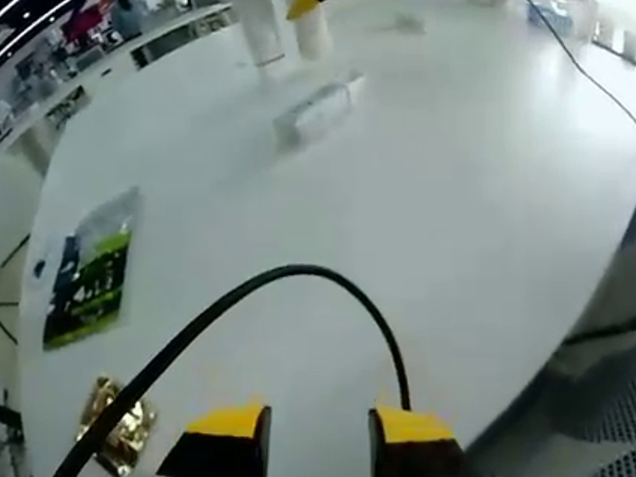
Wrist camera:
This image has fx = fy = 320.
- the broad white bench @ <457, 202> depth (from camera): 208 mm.
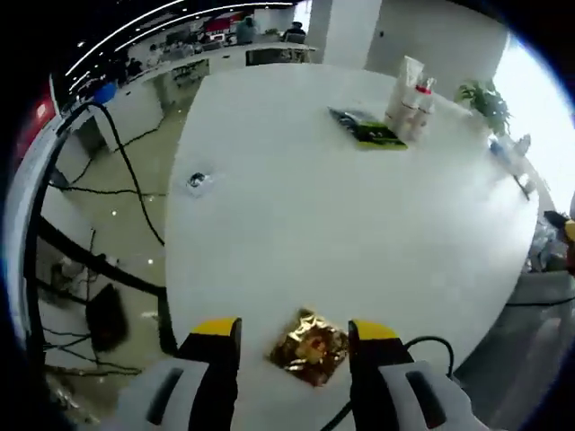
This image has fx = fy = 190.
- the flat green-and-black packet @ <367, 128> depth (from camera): 316 mm.
